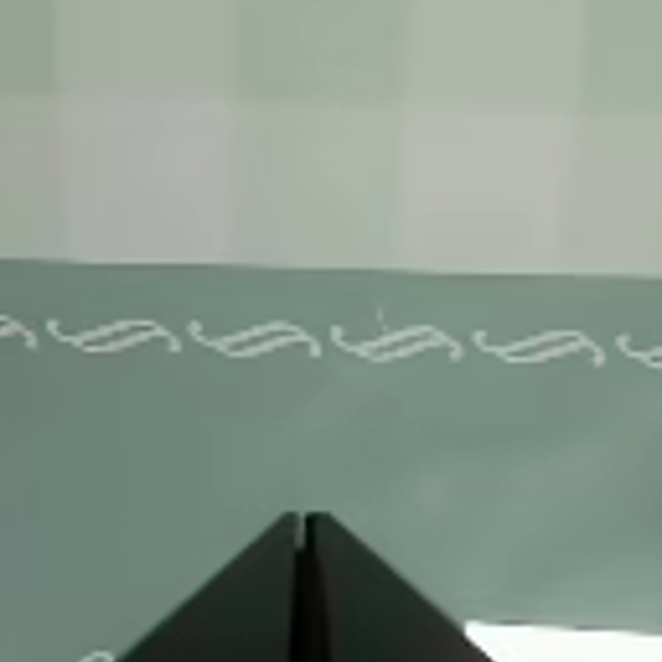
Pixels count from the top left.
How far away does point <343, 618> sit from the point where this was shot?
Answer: About 151 millimetres from the camera.
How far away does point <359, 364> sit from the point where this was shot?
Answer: About 311 millimetres from the camera.
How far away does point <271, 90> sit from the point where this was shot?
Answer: About 285 millimetres from the camera.
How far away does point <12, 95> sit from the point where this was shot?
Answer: About 283 millimetres from the camera.
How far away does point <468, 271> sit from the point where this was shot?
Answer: About 303 millimetres from the camera.
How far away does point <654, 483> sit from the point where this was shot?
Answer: About 324 millimetres from the camera.
